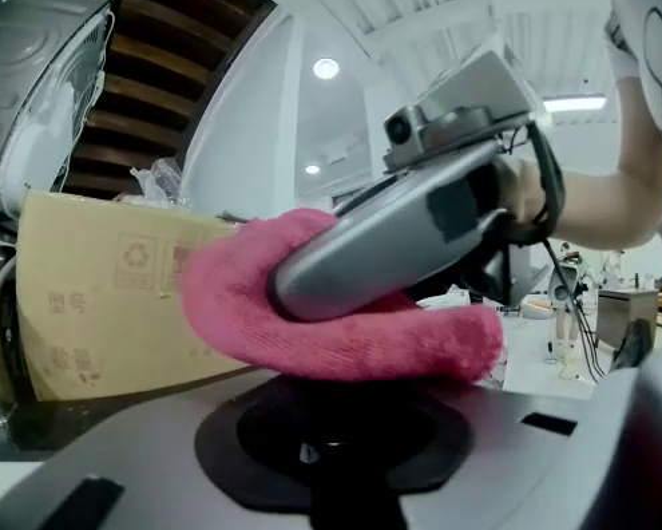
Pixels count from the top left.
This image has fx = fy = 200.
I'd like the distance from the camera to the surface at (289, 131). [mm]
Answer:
736 mm
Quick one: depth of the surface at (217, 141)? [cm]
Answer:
115.7 cm
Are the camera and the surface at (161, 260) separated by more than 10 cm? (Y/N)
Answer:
Y
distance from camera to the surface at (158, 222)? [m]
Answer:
0.217 m
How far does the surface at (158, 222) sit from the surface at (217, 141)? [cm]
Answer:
135.7 cm
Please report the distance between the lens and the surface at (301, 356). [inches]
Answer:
3.1 in
